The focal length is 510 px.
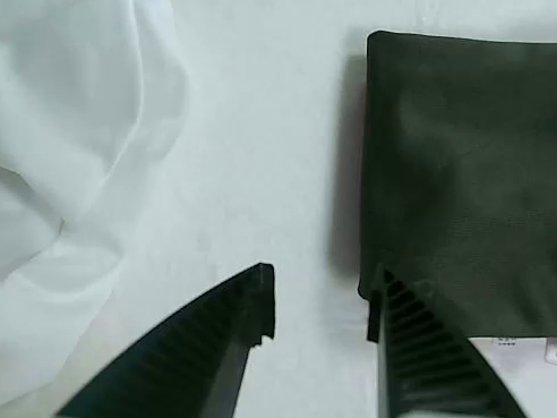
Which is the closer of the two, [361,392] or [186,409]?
[186,409]

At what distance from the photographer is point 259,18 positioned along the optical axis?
0.28 metres

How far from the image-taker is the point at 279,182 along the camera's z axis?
278 millimetres

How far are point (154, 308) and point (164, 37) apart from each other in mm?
146

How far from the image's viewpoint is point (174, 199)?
0.28 metres

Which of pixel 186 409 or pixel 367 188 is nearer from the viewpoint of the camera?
pixel 186 409

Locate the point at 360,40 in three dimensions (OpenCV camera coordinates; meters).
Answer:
(0.045, -0.093, 0.280)

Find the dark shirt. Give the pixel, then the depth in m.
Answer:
[506,175], 0.237 m

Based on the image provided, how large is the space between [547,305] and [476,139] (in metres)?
0.08

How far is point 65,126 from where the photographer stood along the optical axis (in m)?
0.28

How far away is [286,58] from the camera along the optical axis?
28.0 cm

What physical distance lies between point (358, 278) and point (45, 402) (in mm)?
178

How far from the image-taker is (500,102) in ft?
0.80

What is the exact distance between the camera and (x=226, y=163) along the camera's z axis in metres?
0.28

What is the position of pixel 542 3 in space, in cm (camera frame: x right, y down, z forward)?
(14.7, -11.4, 27.8)

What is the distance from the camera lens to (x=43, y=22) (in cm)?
28.2

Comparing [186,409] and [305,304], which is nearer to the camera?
[186,409]

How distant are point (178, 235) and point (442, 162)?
0.14m
